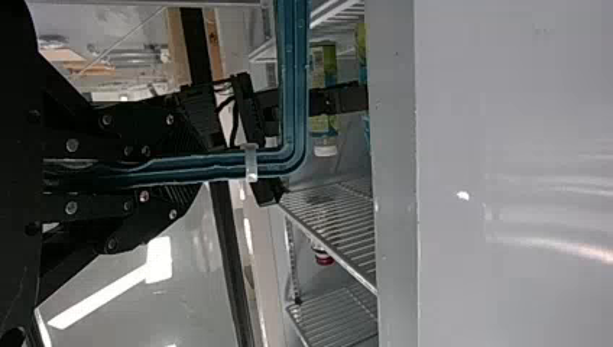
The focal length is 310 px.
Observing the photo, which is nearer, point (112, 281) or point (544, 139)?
point (544, 139)

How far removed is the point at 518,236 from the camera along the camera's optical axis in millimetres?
210

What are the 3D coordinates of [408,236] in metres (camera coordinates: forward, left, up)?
(0.184, -0.060, -0.038)

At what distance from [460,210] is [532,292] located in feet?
0.350

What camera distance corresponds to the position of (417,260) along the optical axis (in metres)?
0.182

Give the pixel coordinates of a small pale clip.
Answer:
[250, 164]

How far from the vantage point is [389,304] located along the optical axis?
20.8cm

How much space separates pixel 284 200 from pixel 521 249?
46.4 centimetres

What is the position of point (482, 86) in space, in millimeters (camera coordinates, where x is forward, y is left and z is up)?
(176, -99, 49)

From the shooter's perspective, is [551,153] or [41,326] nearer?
[551,153]

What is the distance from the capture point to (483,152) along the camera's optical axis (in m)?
0.185

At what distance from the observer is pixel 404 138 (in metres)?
0.172

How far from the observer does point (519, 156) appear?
7.73 inches

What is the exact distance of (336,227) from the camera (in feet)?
1.602

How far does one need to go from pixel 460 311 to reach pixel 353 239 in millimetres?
235

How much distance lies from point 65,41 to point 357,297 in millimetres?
770

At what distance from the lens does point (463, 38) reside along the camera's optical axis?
0.167m

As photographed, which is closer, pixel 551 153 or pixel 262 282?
pixel 551 153
